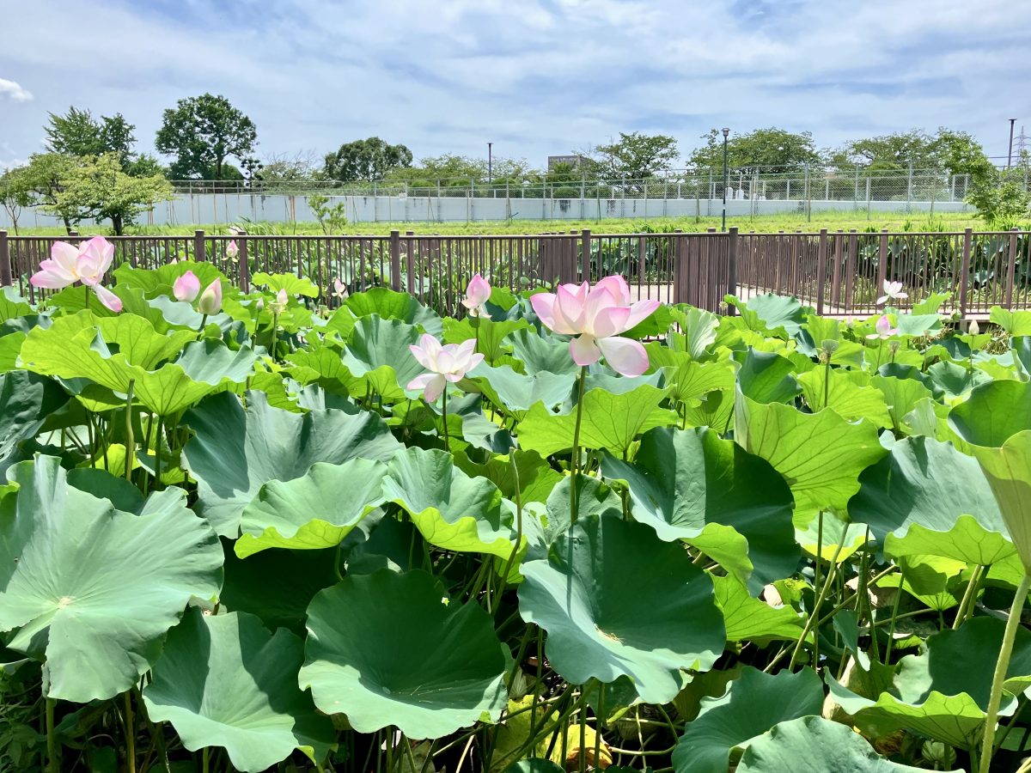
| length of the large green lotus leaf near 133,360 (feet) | 1.4 |
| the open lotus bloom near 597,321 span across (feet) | 0.8 |
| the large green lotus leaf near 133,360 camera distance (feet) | 7.4 |
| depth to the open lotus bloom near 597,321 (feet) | 7.0 |
